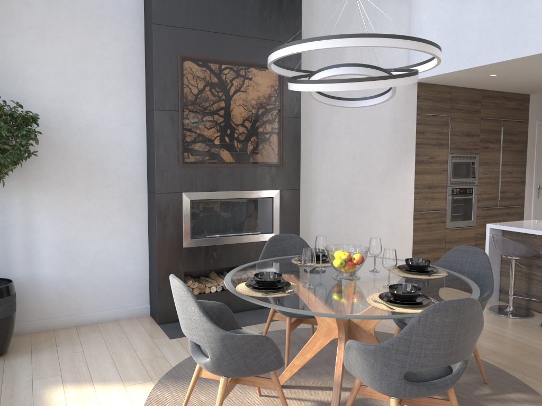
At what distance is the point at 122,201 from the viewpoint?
172 inches

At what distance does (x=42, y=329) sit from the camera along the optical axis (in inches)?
162

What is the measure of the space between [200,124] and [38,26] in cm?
156

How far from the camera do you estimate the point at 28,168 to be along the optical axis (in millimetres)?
3978

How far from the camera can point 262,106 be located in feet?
15.0

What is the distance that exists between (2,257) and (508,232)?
485cm

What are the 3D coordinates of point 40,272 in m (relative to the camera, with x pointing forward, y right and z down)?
(4.08, -2.01, 0.61)

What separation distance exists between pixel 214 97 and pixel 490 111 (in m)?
4.25

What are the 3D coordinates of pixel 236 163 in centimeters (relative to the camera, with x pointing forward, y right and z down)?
(449, -33, -38)

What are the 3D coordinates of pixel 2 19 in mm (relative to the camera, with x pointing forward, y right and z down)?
(3810, -2176, -1489)

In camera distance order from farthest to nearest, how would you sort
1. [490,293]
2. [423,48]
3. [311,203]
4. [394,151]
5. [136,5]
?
1. [394,151]
2. [311,203]
3. [136,5]
4. [490,293]
5. [423,48]

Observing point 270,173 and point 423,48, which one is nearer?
point 423,48

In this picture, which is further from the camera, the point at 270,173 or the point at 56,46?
the point at 270,173

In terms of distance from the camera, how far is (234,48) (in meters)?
4.41

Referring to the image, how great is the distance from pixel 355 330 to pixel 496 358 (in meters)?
1.45

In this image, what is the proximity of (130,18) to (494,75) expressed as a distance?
4063mm

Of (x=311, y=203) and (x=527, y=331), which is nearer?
(x=527, y=331)

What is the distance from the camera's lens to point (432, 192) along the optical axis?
6.18m

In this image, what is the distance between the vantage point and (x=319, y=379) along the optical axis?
319 cm

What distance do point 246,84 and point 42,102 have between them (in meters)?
1.80

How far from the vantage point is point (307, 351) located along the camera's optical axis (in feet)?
9.79

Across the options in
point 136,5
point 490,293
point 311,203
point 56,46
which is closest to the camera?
point 490,293

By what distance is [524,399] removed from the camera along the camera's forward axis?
2.93 meters
